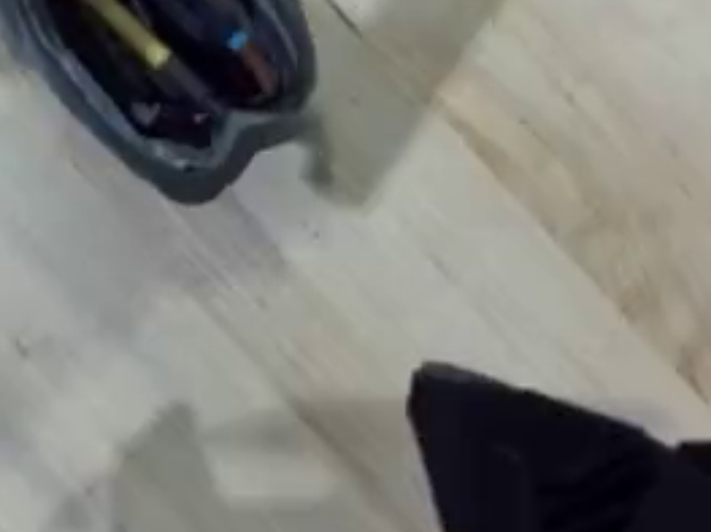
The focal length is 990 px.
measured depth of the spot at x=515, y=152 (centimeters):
46.0
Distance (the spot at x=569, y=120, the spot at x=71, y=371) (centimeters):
24.8
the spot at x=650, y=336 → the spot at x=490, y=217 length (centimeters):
8.6
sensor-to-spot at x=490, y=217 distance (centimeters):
45.7
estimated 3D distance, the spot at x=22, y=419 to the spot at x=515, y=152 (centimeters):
25.1
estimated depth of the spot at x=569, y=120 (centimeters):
46.4
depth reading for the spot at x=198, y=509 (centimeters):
43.5
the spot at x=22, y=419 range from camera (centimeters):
43.1
